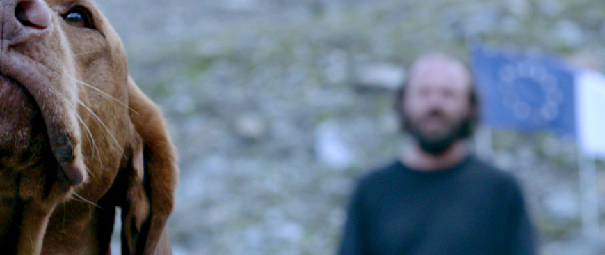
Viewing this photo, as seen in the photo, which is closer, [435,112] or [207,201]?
[435,112]

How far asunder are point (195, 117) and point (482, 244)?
20.7 feet

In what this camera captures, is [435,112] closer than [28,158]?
No

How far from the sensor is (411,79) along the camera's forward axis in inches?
132

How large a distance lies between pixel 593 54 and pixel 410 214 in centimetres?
698

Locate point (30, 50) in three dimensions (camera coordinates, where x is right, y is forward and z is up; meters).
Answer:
(-0.41, 1.35, 0.12)

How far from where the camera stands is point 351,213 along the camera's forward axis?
10.1 ft

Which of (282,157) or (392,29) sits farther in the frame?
(392,29)

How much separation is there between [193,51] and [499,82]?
4819 millimetres

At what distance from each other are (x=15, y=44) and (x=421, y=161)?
2000 millimetres

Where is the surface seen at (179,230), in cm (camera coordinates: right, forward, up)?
(-102, 752, -86)

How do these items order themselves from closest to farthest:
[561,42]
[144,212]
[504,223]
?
[144,212] → [504,223] → [561,42]

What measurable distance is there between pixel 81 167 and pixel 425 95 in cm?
195

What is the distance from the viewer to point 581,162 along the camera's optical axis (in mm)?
7938

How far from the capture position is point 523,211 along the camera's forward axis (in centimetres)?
293

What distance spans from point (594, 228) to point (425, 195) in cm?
470

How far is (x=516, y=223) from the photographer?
2918 millimetres

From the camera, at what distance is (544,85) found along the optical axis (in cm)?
589

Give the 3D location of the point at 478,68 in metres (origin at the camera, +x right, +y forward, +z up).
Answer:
(1.19, 6.06, 0.40)

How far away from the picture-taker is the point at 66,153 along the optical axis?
137 centimetres

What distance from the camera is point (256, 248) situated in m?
7.29

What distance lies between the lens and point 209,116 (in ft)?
29.4

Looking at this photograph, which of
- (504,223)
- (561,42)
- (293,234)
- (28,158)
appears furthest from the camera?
(561,42)
